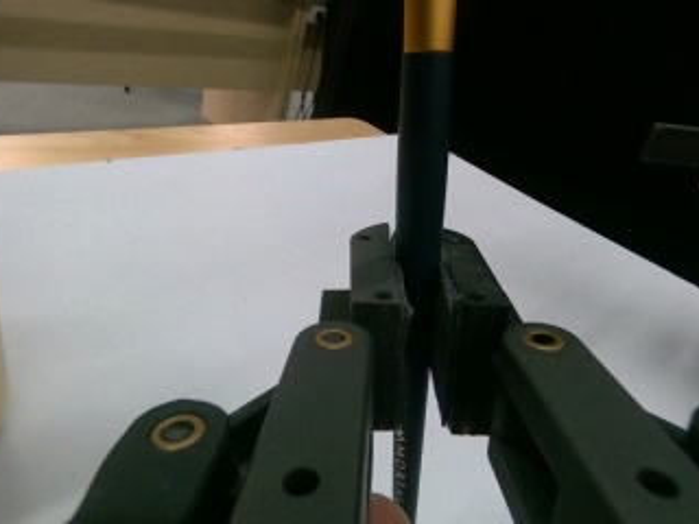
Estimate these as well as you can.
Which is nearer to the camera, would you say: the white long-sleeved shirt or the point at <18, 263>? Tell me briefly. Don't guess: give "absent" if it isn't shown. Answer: absent
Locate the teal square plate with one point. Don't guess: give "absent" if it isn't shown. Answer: absent
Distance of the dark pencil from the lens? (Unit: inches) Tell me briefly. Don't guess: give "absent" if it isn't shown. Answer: It's roughly 3.5 inches from the lens.
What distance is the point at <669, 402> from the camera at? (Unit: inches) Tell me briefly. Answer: 11.7 inches from the camera.
